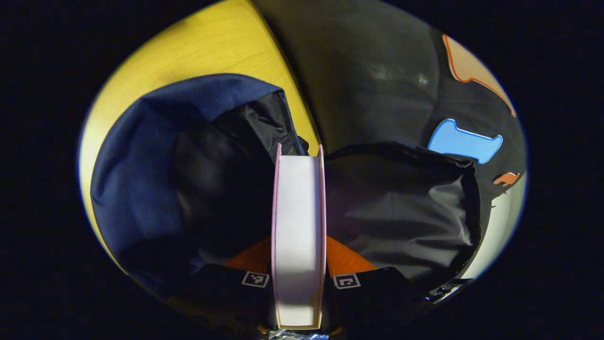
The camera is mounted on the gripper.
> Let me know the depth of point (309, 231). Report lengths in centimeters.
8.6
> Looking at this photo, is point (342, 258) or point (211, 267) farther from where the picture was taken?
point (342, 258)
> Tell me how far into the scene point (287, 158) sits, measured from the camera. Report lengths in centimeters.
10.9
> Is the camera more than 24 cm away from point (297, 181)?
no
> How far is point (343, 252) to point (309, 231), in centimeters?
3.4
